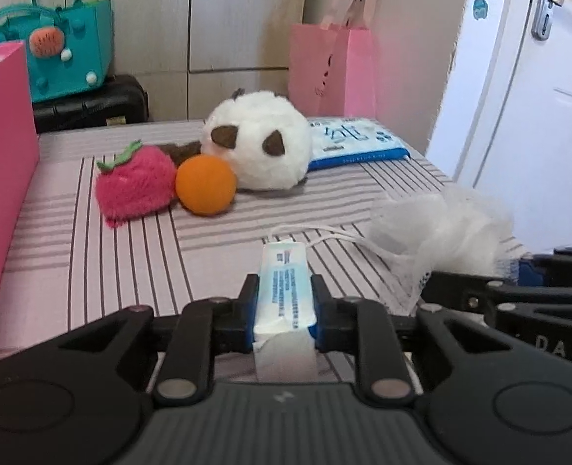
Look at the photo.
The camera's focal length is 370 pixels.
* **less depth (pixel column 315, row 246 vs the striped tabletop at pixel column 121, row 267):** striped tabletop at pixel column 121, row 267
